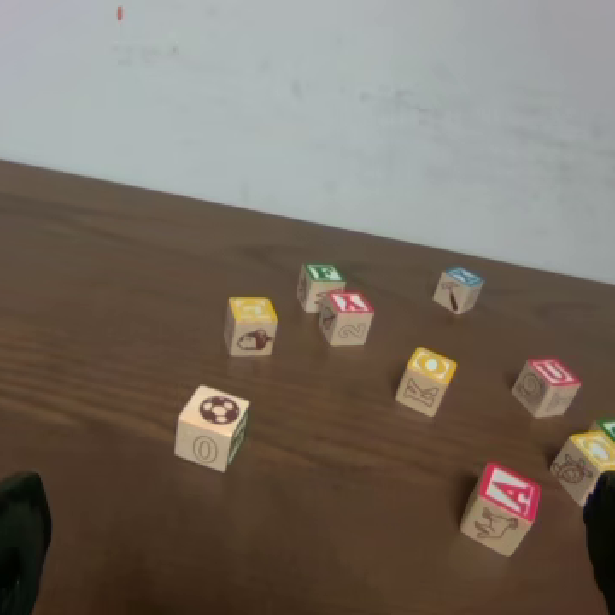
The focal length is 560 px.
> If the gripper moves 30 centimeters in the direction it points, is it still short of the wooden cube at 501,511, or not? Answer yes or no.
no
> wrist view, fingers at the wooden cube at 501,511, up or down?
down
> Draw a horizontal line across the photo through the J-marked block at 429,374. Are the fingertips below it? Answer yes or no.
yes
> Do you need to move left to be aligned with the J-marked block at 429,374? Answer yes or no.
no
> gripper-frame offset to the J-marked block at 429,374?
7.7 centimeters right, then 12.9 centimeters down, then 24.1 centimeters forward
